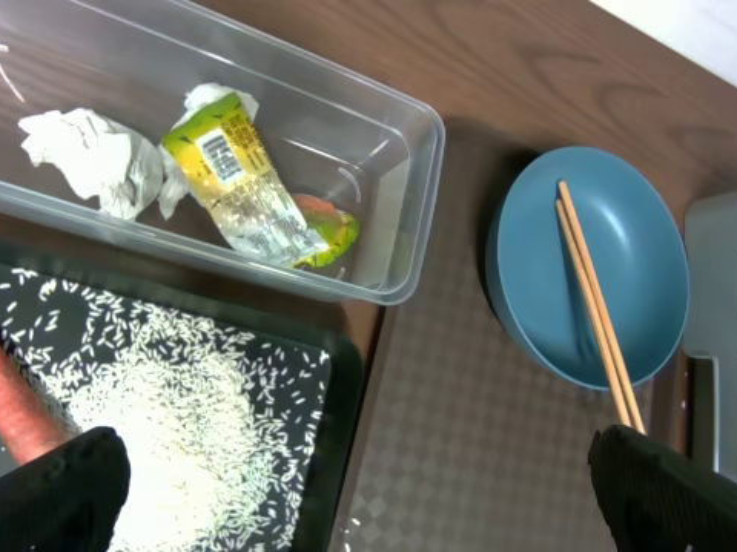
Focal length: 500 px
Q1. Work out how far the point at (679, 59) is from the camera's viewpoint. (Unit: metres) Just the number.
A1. 0.571

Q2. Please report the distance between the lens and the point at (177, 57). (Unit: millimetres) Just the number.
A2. 313

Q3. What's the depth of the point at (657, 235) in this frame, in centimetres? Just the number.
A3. 45.5

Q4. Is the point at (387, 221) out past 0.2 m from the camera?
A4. Yes.

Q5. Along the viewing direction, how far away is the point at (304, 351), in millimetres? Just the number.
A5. 359

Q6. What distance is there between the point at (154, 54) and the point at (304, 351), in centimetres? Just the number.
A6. 22.2

